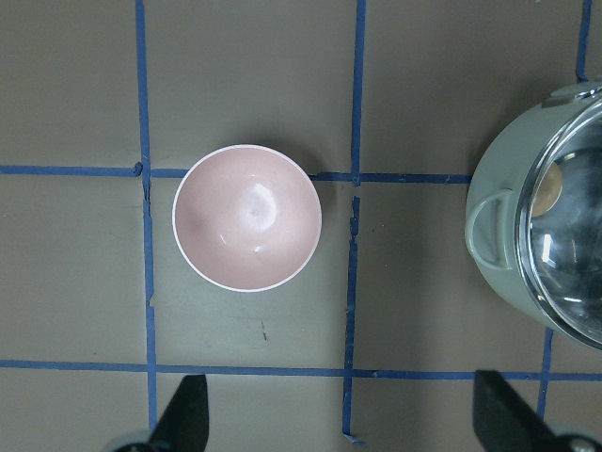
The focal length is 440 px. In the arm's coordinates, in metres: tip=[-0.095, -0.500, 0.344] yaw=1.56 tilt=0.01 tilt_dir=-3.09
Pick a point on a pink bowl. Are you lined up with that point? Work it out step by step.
Pink bowl: pixel (247, 212)
Where the gripper would land: (316, 247)
Error right in the picture ~ -0.078 m
Error up in the picture ~ 0.043 m
Picture right, in the arm's axes = (cos(yaw), sin(yaw)) = (cos(1.56), sin(1.56)) = (0.011, 1.000)
Picture up, in the arm's axes = (-sin(yaw), cos(yaw)) = (-1.000, 0.011)
Move = error right * picture right + error up * picture up = -0.078 * (0.011, 1.000) + 0.043 * (-1.000, 0.011) = (-0.044, -0.078) m
Target = tip + move = (-0.095, -0.500) + (-0.044, -0.078) = (-0.139, -0.578) m
Distance to move = sqrt((-0.044)**2 + (-0.078)**2) = 0.090 m
Lined up (within 0.02 m)? 0.090 >= 0.02, so no
